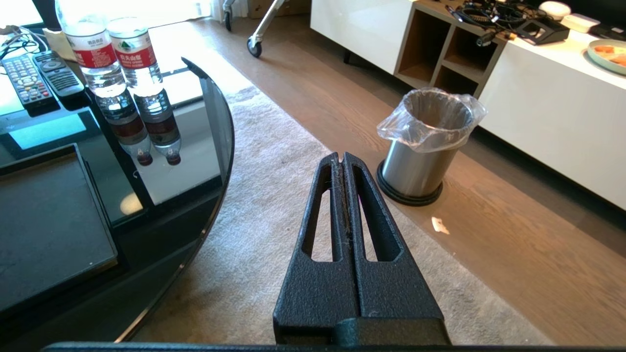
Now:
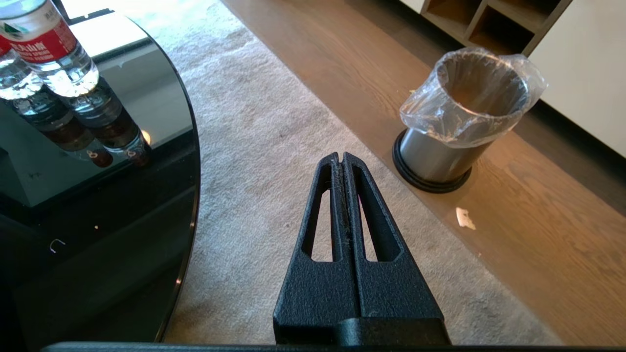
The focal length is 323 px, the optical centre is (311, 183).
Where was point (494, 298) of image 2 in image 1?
[469, 287]
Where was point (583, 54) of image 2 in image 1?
[514, 95]
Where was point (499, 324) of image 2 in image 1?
[474, 308]
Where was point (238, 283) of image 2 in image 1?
[245, 274]
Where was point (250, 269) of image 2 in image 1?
[255, 262]
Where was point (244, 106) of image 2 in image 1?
[252, 140]
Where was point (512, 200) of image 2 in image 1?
[479, 211]
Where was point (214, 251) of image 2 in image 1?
[224, 248]
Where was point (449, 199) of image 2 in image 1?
[425, 211]
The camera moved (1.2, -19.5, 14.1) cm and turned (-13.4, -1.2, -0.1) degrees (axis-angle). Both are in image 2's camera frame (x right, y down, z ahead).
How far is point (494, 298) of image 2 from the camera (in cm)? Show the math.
Match in image 1: (469, 287)
Lens distortion: small
Corrected for the turn = (469, 287) rotated by (13.4, 1.2, 0.1) degrees = (470, 209)
Parallax in y = 209 - 298 = -89 px
Pixels from centre = 209 - 183 = 26 px
Depth = (focal length * move down - pixels from centre * move ahead) / parallax = (323 * (-19.5) - 26 * 14.1) / (-89) = (-6298.5 - 366.6) / (-89) = -6665.1 / (-89) = 74.9 cm
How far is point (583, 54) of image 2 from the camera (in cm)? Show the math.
Match in image 1: (514, 95)
Lens distortion: small
Corrected for the turn = (514, 95) rotated by (13.4, 1.2, 0.1) degrees = (545, 5)
Parallax in y = 5 - 54 = -49 px
Pixels from centre = 5 - 183 = -178 px
Depth = (focal length * move down - pixels from centre * move ahead) / parallax = (323 * (-19.5) - (-178) * 14.1) / (-49) = (-6298.5 - (-2509.8)) / (-49) = -3788.7 / (-49) = 77.3 cm
